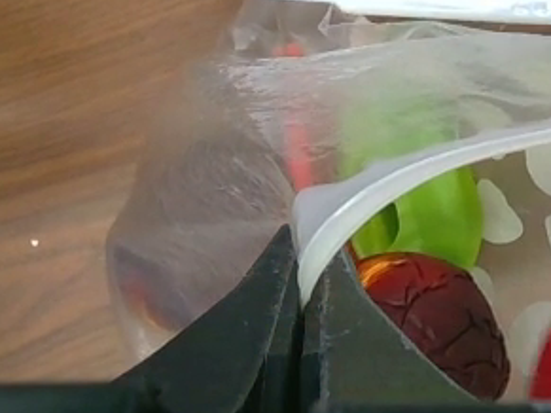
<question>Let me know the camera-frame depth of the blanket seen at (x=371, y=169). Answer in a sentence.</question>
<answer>I'd need a view that shows the blanket, and this one doesn't.</answer>
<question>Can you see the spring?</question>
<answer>no</answer>
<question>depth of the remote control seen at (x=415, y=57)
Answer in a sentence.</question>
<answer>I can't answer that: there isn't a remote control in the photo.</answer>
